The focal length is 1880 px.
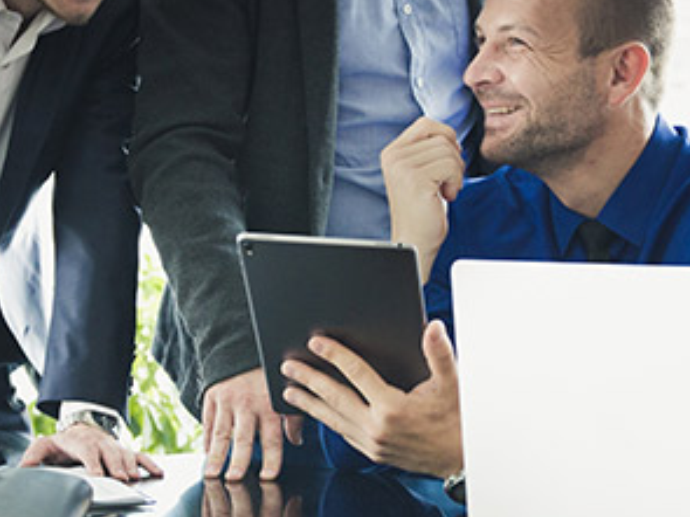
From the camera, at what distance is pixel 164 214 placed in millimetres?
2611

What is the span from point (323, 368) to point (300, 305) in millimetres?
93

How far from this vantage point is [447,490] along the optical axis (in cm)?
215

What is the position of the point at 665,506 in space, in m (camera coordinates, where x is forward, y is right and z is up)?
(1.69, 0.28, -0.22)

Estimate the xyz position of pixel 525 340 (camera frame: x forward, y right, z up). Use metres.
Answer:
(1.78, 0.17, -0.08)

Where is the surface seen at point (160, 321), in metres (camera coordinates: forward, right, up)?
(3.01, -0.30, -0.10)

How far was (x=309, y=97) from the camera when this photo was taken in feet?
9.00

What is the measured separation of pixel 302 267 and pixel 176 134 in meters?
0.63

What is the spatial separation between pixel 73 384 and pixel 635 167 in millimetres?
853

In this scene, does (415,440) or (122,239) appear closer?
(415,440)

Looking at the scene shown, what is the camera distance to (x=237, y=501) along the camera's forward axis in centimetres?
211

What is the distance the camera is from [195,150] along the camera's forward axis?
2647 mm

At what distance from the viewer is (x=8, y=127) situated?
2827 millimetres

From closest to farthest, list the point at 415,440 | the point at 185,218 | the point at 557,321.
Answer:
the point at 557,321 → the point at 415,440 → the point at 185,218

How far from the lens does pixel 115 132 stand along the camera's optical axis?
2.82m

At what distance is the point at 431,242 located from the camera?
2.69m

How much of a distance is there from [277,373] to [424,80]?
714 mm

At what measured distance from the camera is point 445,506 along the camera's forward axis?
6.92 feet

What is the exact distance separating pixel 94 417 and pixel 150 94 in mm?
473

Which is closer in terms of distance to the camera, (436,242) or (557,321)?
(557,321)

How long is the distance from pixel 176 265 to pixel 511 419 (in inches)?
34.7

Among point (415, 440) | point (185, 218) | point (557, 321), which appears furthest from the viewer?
point (185, 218)
